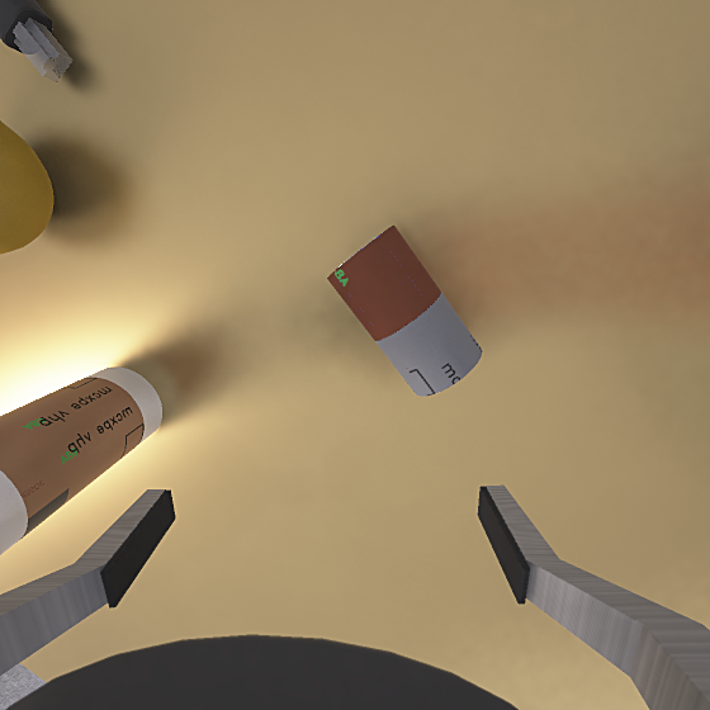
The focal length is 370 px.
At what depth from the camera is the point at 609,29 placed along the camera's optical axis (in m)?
0.13

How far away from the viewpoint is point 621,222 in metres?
0.14

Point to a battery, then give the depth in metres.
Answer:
[406,313], 0.133 metres

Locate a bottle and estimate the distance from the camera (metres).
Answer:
(69, 444), 0.146 metres

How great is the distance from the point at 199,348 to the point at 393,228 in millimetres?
114

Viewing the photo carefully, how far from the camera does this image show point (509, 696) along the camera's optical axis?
236mm

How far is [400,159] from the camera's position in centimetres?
14.6

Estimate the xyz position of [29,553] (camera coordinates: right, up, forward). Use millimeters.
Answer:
(-224, -137, 253)

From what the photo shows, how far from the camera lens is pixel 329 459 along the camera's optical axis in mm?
196

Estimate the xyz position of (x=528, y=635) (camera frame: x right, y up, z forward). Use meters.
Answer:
(0.103, -0.166, 0.218)

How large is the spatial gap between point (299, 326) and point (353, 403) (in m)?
0.05

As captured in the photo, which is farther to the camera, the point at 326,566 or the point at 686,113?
the point at 326,566

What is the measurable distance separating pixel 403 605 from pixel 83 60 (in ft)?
1.03

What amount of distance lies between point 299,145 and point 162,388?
0.455ft

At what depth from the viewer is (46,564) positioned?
10.03 inches

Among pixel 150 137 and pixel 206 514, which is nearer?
pixel 150 137

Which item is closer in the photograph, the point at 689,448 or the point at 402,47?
the point at 402,47

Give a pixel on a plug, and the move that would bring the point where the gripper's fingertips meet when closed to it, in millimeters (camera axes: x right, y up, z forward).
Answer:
(33,37), offset (-113, 163, 32)

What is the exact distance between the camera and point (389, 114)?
14.2cm

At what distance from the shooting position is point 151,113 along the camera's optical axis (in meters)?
0.15
